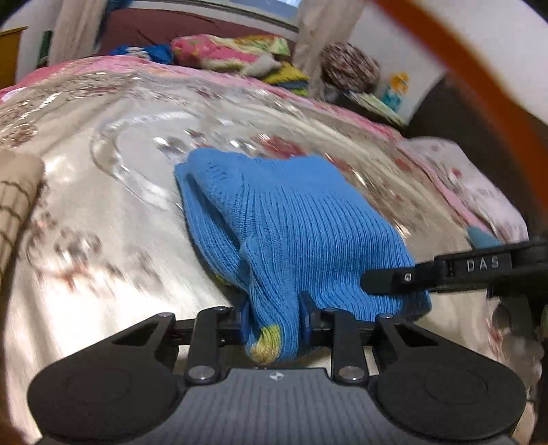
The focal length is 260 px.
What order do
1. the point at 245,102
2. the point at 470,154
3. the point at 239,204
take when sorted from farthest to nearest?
the point at 470,154 → the point at 245,102 → the point at 239,204

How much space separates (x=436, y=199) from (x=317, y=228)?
2.410ft

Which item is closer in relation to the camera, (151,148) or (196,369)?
(196,369)

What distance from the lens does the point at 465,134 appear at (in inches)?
40.56

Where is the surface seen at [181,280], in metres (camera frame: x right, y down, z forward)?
(-0.063, 0.028, 0.161)

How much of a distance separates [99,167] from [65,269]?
132 mm

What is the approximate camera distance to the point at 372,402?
0.048 m

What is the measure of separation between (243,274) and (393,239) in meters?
0.122

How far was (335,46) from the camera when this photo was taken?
1.527 meters

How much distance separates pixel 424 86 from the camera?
135.7 centimetres

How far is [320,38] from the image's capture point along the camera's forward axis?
156.0 centimetres

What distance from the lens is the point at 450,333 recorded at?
236 mm

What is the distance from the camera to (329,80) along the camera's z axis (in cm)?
173.4

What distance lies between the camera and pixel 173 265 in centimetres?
16.7

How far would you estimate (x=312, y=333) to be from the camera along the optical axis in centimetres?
9.5

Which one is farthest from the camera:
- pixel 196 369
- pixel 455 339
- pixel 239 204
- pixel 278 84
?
pixel 278 84

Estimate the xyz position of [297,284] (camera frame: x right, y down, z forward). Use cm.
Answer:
(1.2, 2.6, 14.3)

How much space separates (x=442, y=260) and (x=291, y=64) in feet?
6.806

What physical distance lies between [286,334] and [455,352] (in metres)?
0.080

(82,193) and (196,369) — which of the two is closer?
(196,369)

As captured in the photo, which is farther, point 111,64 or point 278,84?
point 278,84

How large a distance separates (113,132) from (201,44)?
148.7 centimetres

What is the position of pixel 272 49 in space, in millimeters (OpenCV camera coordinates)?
(-26, -1309, 1424)
